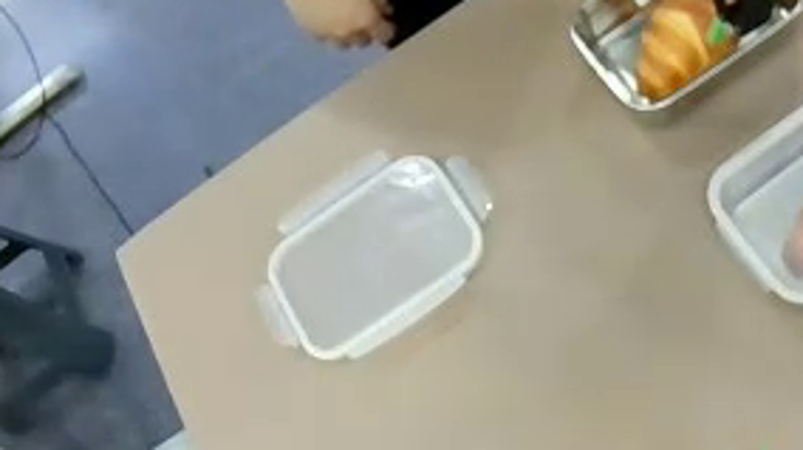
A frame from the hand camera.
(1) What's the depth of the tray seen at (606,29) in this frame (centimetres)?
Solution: 89.6 centimetres.
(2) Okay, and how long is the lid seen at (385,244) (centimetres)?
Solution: I'd guess 22.6 centimetres.
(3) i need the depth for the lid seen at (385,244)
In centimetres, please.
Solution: The lid seen at (385,244) sits about 91.1 centimetres away.
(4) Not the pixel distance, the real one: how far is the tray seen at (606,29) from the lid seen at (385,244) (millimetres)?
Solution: It's about 275 millimetres.
